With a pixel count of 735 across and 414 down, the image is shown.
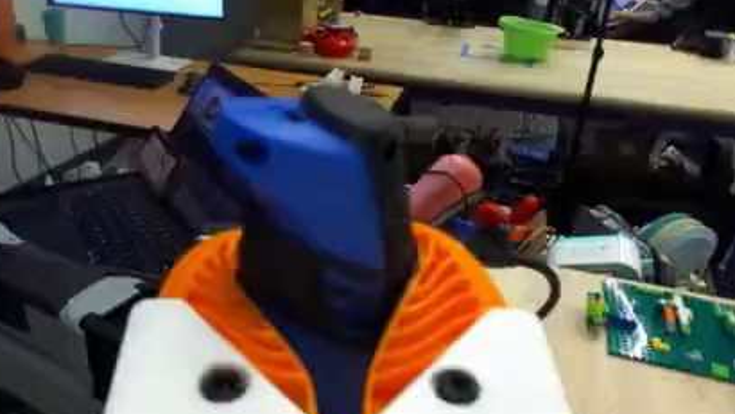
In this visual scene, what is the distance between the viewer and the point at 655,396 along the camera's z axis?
68.6cm

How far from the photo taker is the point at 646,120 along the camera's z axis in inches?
79.17

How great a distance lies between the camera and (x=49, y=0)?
201.6cm

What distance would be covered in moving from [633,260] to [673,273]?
0.330 ft

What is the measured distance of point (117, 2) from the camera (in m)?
1.956

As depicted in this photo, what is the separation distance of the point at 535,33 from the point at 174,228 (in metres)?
1.719

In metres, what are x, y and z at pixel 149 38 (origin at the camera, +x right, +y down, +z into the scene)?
(-0.695, -0.538, 2.049)

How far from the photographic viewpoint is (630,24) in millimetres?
3084

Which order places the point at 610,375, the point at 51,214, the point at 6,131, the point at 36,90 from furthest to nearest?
the point at 6,131 → the point at 36,90 → the point at 51,214 → the point at 610,375

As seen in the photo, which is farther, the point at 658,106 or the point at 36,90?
the point at 658,106

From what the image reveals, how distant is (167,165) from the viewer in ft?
3.236

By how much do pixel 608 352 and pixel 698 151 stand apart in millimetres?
2265

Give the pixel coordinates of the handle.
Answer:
(318, 203)

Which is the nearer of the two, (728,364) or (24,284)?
(24,284)

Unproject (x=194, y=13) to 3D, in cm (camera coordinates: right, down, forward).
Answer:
(-50.9, -56.9, 189.7)

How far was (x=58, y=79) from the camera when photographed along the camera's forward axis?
1842 mm

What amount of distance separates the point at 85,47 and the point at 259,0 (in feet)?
2.040

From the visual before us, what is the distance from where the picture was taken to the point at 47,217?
89.7 cm
